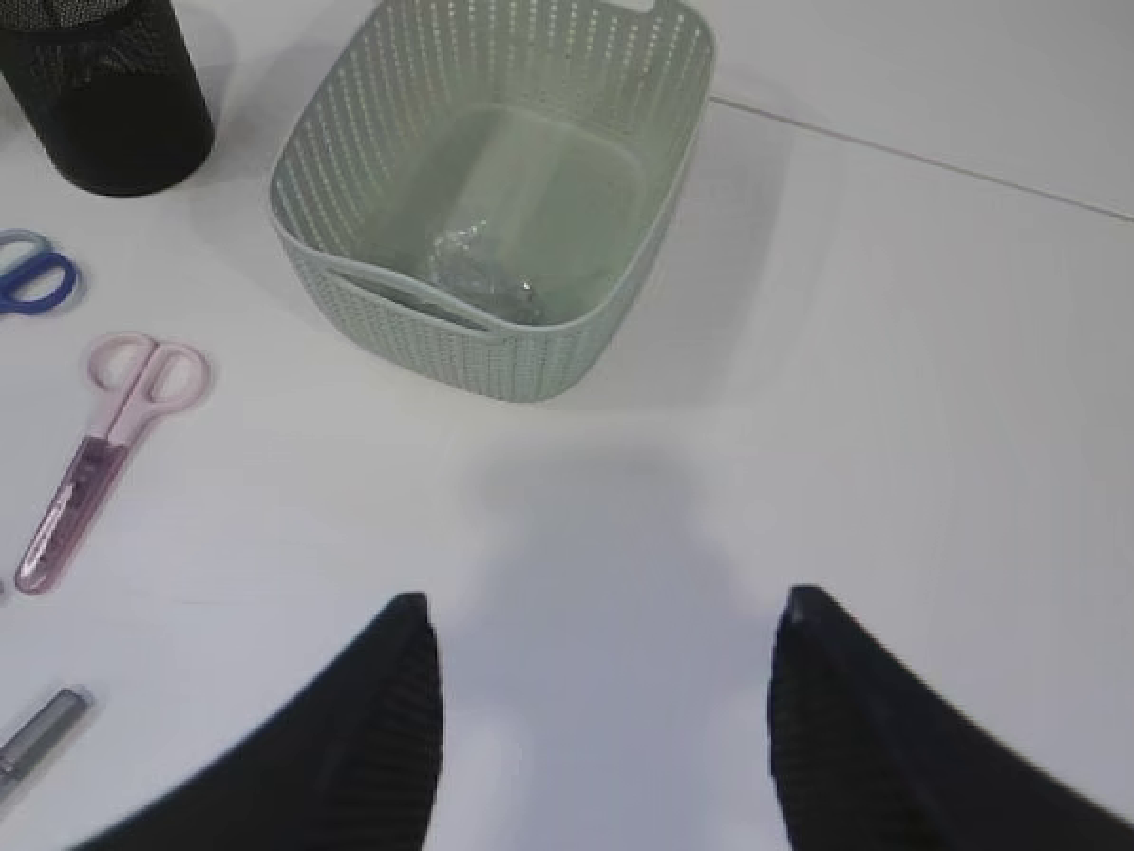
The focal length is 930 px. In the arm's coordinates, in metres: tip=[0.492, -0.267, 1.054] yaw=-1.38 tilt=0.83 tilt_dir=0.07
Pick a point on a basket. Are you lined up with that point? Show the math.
Basket: pixel (534, 124)
Where the gripper would land if lowered straight down: (502, 749)
Error right in the picture ≈ 0.010 m
Error up in the picture ≈ 0.331 m
Picture right, in the arm's axes = (cos(yaw), sin(yaw)) = (cos(-1.38), sin(-1.38)) = (0.190, -0.982)
Picture up, in the arm's axes = (-sin(yaw), cos(yaw)) = (0.982, 0.190)
Move = error right × picture right + error up × picture up = 0.010 × (0.190, -0.982) + 0.331 × (0.982, 0.190) = (0.327, 0.053) m
Target = tip + move = (0.492, -0.267) + (0.327, 0.053) = (0.819, -0.214) m
Distance to move = √(0.327² + 0.053²) = 0.331 m
Lined up (within 0.02 m)? 0.331 ≥ 0.02, so no
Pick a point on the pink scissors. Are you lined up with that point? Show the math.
Pink scissors: pixel (133, 399)
Where the gripper would land if lowered straight down: (502, 749)
Error right in the picture ≈ -0.166 m
Error up in the picture ≈ 0.150 m
Picture right, in the arm's axes = (cos(yaw), sin(yaw)) = (cos(-1.38), sin(-1.38)) = (0.190, -0.982)
Picture up, in the arm's axes = (-sin(yaw), cos(yaw)) = (0.982, 0.190)
Move = error right × picture right + error up × picture up = -0.166 × (0.190, -0.982) + 0.150 × (0.982, 0.190) = (0.116, 0.192) m
Target = tip + move = (0.492, -0.267) + (0.116, 0.192) = (0.608, -0.075) m
Distance to move = √(0.116² + 0.192²) = 0.224 m
Lined up (within 0.02 m)? 0.224 ≥ 0.02, so no
